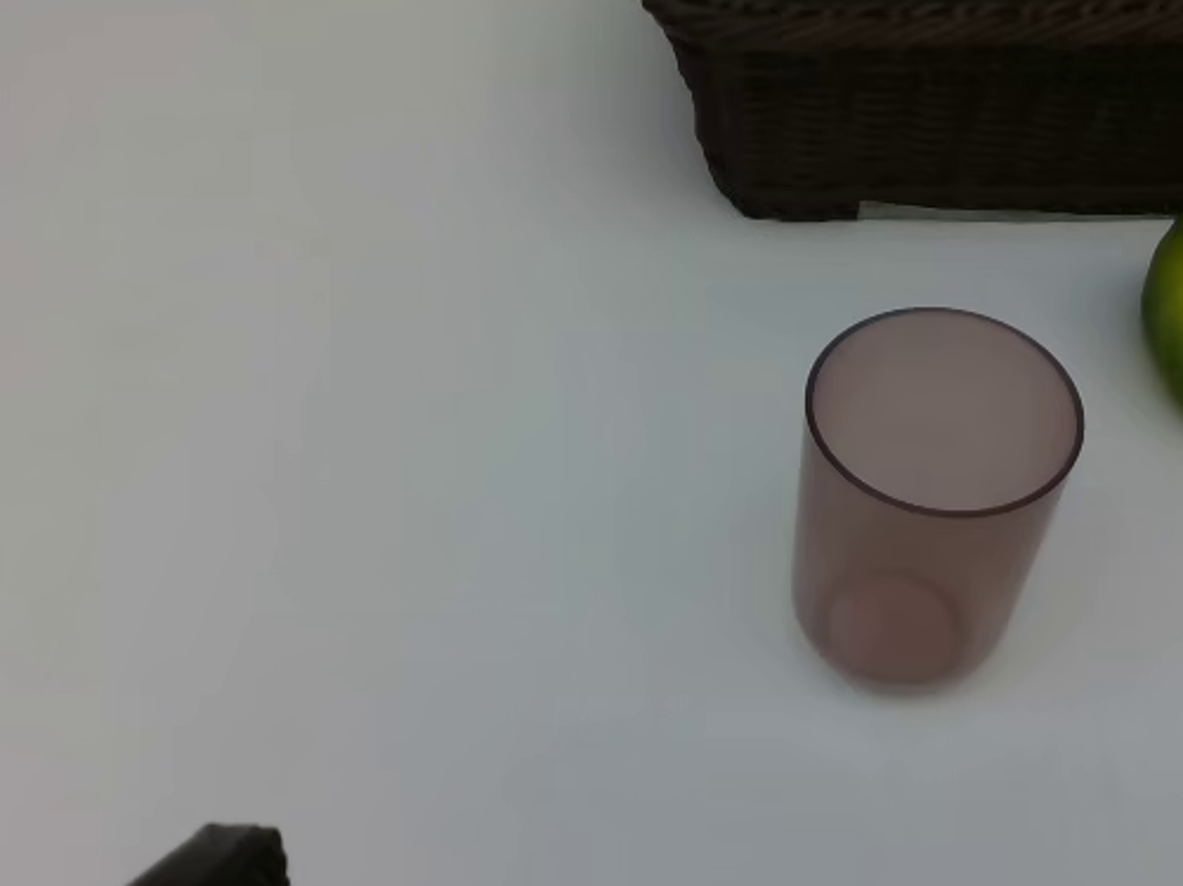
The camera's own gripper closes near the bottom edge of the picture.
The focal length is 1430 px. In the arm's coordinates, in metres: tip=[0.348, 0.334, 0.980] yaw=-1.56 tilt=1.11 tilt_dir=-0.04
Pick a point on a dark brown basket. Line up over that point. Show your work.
Dark brown basket: pixel (959, 74)
Going straight down, the gripper lands: below the image
Gap right in the image ≈ 0.093 m
Gap up in the image ≈ 0.349 m
Image right, in the arm's axes = (cos(yaw), sin(yaw)) = (cos(-1.56), sin(-1.56)) = (0.011, -1.000)
Image up, in the arm's axes = (-sin(yaw), cos(yaw)) = (1.000, 0.011)
Move = gap right * image right + gap up * image up = 0.093 * (0.011, -1.000) + 0.349 * (1.000, 0.011) = (0.350, -0.089) m
Target = tip + move = (0.348, 0.334) + (0.350, -0.089) = (0.698, 0.245) m
Length of the move = sqrt(0.350^2 + (-0.089)^2) = 0.361 m
Already lined up (within 0.02 m)? 0.361 >= 0.02, so no
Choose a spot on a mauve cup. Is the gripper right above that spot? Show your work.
Mauve cup: pixel (945, 421)
Going straight down, the gripper lands: below the image
Gap right in the image ≈ 0.073 m
Gap up in the image ≈ 0.199 m
Image right, in the arm's axes = (cos(yaw), sin(yaw)) = (cos(-1.56), sin(-1.56)) = (0.011, -1.000)
Image up, in the arm's axes = (-sin(yaw), cos(yaw)) = (1.000, 0.011)
Move = gap right * image right + gap up * image up = 0.073 * (0.011, -1.000) + 0.199 * (1.000, 0.011) = (0.200, -0.071) m
Target = tip + move = (0.348, 0.334) + (0.200, -0.071) = (0.548, 0.263) m
Length of the move = sqrt(0.200^2 + (-0.071)^2) = 0.212 m
Lined up (within 0.02 m)? 0.212 >= 0.02, so no
